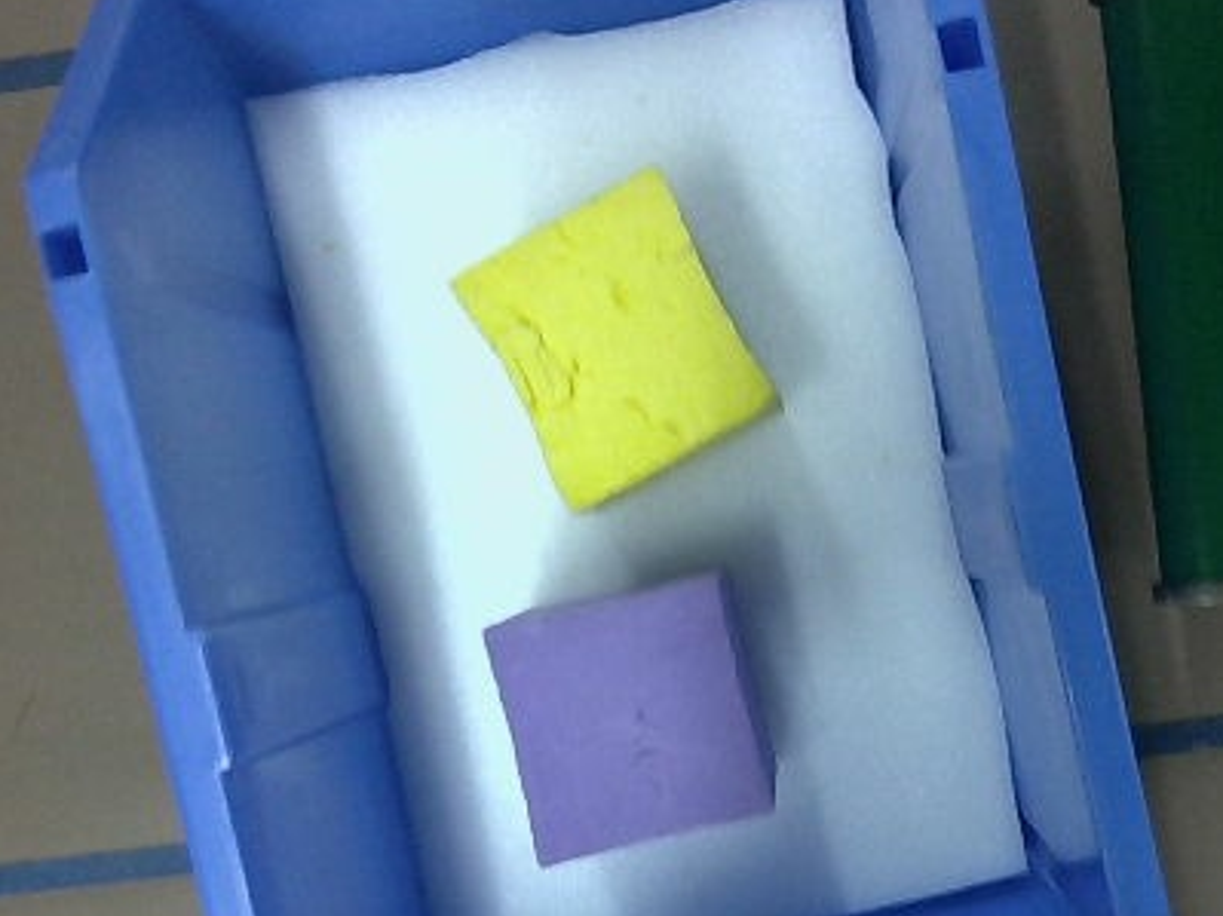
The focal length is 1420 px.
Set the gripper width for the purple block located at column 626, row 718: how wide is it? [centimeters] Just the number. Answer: 5.8
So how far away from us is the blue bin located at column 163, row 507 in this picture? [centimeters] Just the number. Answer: 29.7
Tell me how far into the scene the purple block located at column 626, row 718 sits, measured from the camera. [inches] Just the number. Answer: 13.4
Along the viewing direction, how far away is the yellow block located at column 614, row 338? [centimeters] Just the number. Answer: 33.7
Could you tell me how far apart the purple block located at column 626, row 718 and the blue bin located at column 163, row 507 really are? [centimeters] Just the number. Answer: 11.2
